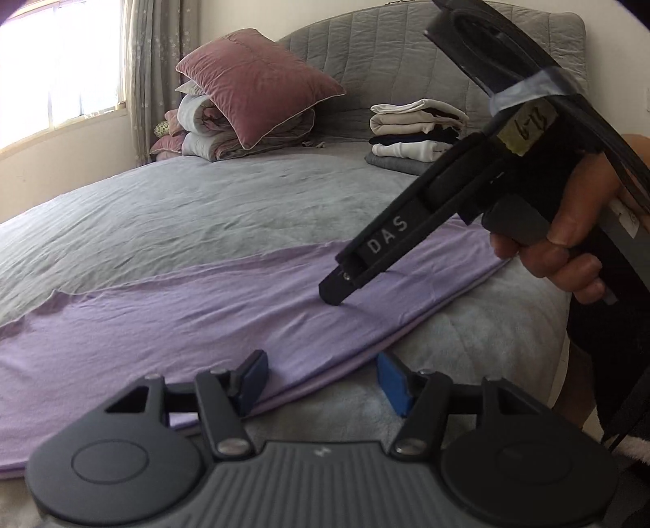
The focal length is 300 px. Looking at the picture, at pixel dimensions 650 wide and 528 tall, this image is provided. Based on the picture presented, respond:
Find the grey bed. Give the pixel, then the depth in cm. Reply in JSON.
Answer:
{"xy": [202, 211], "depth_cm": 42.9}

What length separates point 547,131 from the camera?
0.265ft

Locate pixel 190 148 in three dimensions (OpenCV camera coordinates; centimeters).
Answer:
(-61.1, -63.5, 120.3)

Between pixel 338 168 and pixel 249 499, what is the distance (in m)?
0.706

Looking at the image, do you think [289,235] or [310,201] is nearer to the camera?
[289,235]

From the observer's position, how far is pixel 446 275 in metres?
0.231

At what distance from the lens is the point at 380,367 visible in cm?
13.7

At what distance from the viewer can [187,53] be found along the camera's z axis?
1.793 m

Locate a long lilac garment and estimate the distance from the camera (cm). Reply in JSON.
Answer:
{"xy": [170, 325], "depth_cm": 18.1}

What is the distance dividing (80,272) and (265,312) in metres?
0.258

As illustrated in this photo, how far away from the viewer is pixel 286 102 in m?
0.866

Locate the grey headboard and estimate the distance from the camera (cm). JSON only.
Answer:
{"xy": [406, 56], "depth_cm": 84.9}

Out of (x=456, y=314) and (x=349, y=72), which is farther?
(x=349, y=72)

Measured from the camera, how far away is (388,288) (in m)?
0.216

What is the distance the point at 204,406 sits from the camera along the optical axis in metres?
0.078

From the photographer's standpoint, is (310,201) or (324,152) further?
(324,152)

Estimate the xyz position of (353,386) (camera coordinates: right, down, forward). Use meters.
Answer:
(0.015, 0.048, 0.140)

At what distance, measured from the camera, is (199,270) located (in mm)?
240

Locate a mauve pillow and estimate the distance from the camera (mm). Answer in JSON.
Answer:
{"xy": [260, 81], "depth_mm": 835}

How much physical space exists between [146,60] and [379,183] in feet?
7.778

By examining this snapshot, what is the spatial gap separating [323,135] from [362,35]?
505mm
